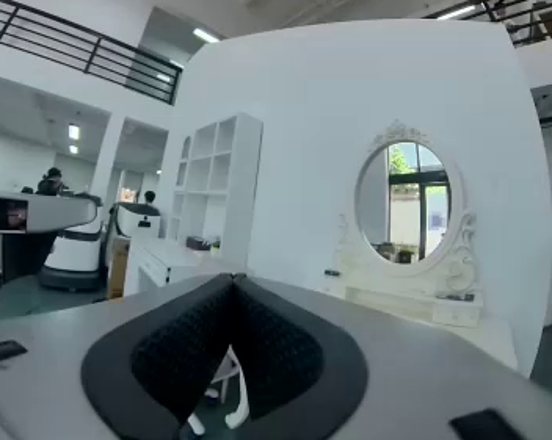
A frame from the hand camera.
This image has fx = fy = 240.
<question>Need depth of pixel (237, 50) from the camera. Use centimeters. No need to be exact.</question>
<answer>~222 centimeters</answer>
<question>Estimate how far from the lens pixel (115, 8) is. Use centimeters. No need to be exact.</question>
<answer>~257 centimeters</answer>
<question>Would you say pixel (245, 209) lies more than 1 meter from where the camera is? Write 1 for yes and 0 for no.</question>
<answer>1</answer>
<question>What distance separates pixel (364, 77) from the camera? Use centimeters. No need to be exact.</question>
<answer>~121 centimeters</answer>
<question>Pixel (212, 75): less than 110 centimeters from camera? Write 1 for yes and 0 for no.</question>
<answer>0</answer>
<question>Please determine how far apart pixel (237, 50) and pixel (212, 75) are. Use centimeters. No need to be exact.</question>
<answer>~51 centimeters</answer>
